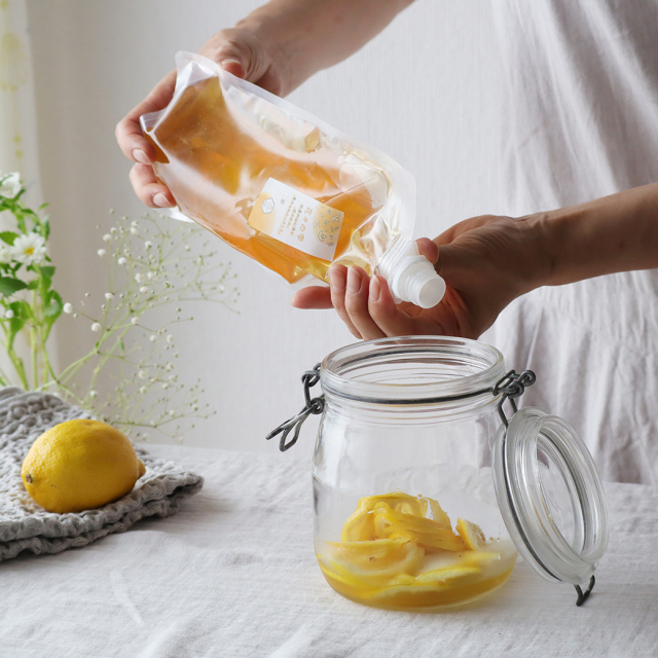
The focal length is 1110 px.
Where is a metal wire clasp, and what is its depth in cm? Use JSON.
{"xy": [303, 413], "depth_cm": 61.2}
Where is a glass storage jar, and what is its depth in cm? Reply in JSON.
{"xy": [444, 476], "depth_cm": 58.9}
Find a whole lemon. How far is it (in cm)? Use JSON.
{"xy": [80, 467], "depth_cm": 67.9}
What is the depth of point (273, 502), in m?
0.724
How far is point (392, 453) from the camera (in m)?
0.589
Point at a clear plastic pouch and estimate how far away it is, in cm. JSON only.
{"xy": [285, 184], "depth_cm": 68.7}
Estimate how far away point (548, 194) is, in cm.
87.9
